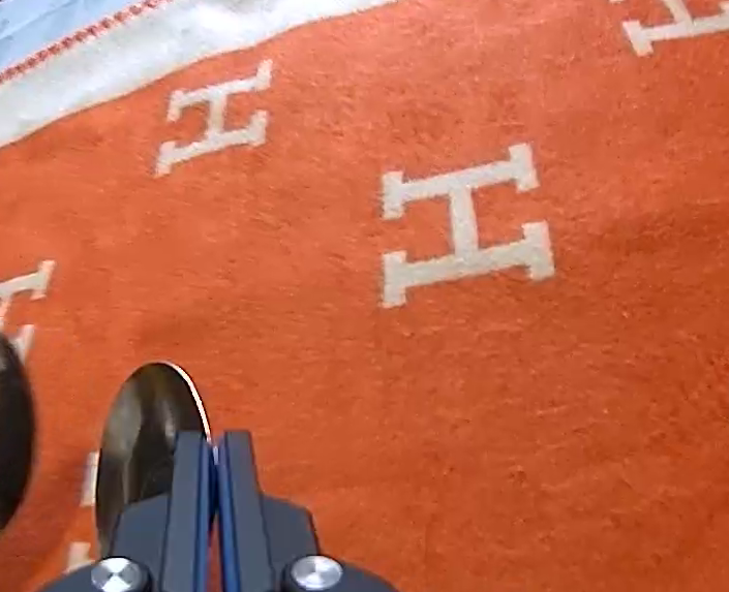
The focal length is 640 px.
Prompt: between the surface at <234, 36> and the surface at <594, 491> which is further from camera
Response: The surface at <234, 36> is more distant.

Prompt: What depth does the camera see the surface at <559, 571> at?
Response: Around 12.3 centimetres.

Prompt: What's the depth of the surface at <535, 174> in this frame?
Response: I'd estimate 17.1 centimetres.

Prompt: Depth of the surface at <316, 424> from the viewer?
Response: I'd say 15.8 centimetres.

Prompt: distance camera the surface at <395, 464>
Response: Close to 14.6 centimetres.

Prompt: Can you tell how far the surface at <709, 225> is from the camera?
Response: It's about 14.7 centimetres away.

